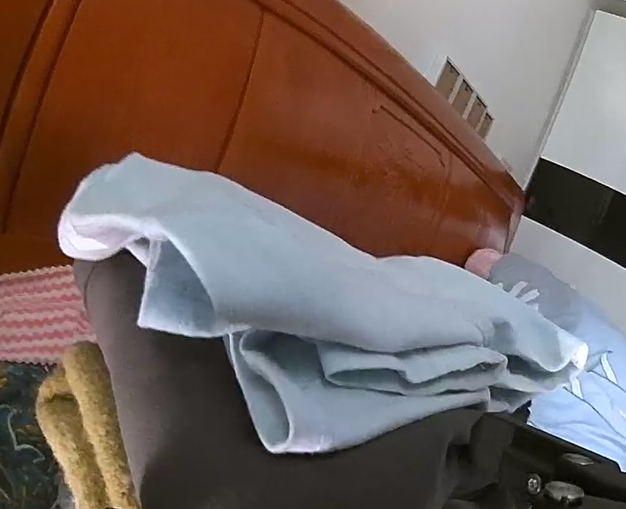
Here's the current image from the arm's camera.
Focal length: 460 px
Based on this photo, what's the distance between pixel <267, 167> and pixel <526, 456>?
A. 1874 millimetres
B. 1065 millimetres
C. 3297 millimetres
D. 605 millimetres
D. 605 millimetres
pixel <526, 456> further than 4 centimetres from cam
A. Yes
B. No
A. Yes
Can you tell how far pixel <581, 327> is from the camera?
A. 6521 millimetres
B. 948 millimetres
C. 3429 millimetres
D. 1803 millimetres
B. 948 millimetres
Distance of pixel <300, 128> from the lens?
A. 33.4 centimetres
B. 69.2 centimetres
B. 69.2 centimetres
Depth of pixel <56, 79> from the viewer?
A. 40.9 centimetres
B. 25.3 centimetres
A. 40.9 centimetres
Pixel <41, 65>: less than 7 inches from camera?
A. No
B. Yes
A. No
